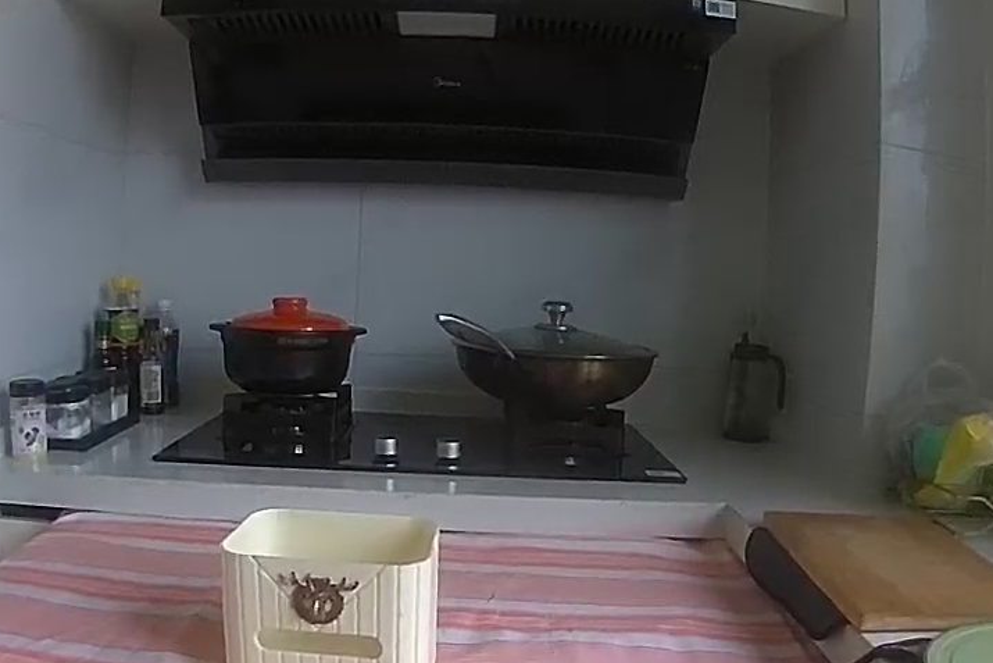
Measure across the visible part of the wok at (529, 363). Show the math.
True size ≈ 29.3 cm
Opposite edges: (463, 371), (652, 350)
Apparent size = √((652 − 463)² + (371 − 350)²) = 190 px
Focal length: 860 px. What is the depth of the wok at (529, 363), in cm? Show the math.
Distance = focal length × true size ÷ apparent size = 860 × 29.3 ÷ 190 = 132.6 cm
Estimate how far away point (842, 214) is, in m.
1.223
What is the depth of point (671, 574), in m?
0.969
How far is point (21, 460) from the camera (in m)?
1.094
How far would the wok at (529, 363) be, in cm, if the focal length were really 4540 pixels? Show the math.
Distance = focal length × true size ÷ apparent size = 4540 × 29.3 ÷ 190 = 700.1 cm
